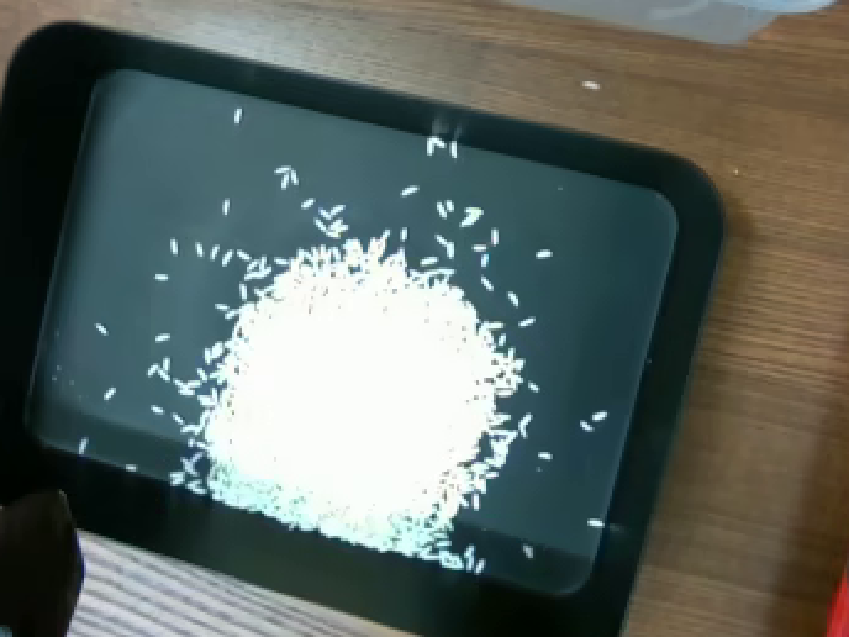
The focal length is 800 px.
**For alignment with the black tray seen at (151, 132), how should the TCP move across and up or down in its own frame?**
Move 5.2 inches left and 1.2 inches down.

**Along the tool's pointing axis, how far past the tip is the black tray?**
About 9.8 inches, forward only.

